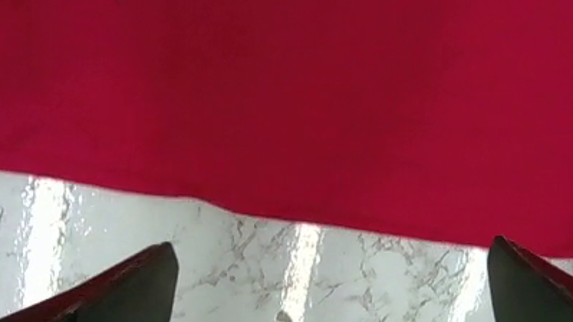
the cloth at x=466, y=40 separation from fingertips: 0.191 m
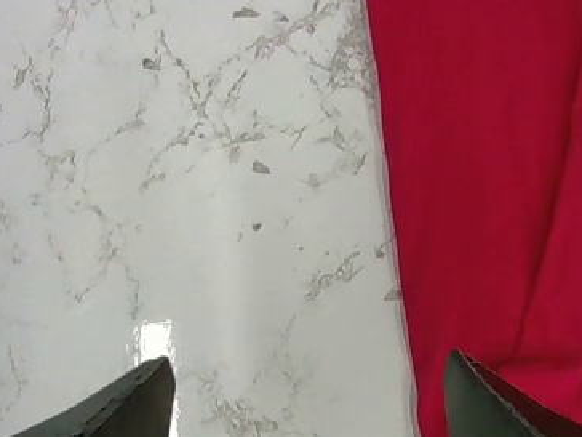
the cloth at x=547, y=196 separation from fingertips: 0.265 m
